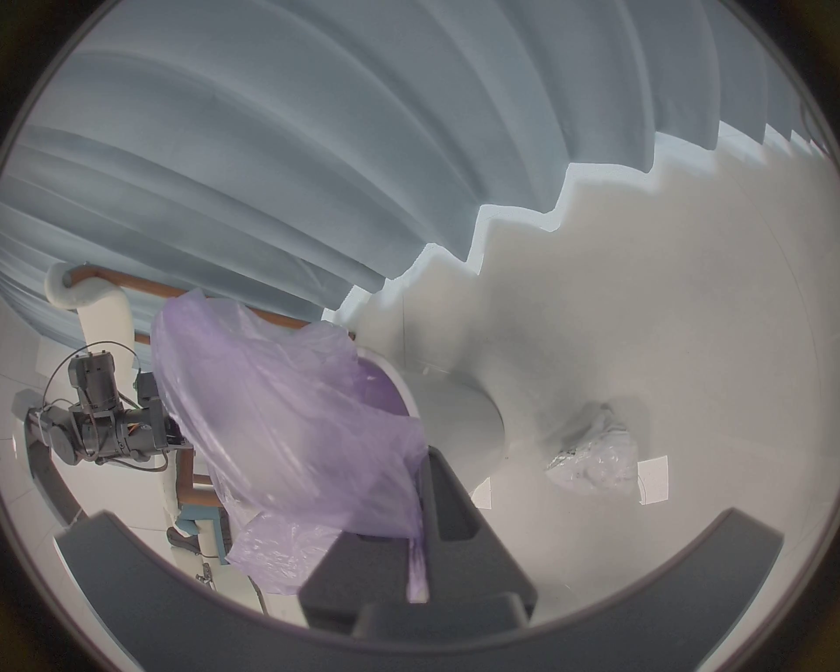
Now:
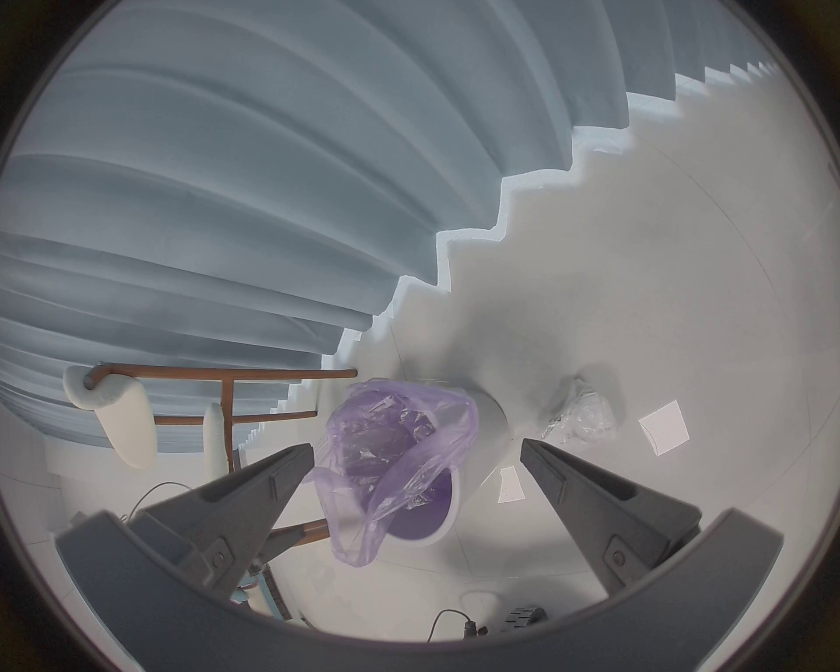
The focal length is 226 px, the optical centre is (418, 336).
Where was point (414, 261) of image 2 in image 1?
[448, 230]
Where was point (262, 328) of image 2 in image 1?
[264, 263]
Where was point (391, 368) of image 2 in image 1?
[392, 342]
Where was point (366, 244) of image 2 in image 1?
[399, 185]
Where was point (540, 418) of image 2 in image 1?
[547, 443]
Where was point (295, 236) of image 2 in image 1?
[321, 163]
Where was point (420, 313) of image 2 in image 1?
[440, 289]
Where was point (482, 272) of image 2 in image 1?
[522, 259]
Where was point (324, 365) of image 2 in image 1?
[325, 320]
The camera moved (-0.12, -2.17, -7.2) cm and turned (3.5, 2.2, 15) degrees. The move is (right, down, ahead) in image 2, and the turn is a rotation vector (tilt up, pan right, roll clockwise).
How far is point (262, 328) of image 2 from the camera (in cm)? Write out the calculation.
In image 1: (264, 263)
Lens distortion: too large to triangulate
Estimated depth ≈ 52.1 cm
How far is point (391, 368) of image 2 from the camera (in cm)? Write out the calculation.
In image 1: (392, 342)
Lens distortion: small
Corrected for the turn = (392, 342) rotated by (-3.5, -2.2, -15) degrees = (387, 363)
Parallax in y = 363 - 368 = -5 px, too small to triangulate
Estimated depth ≈ 61.4 cm
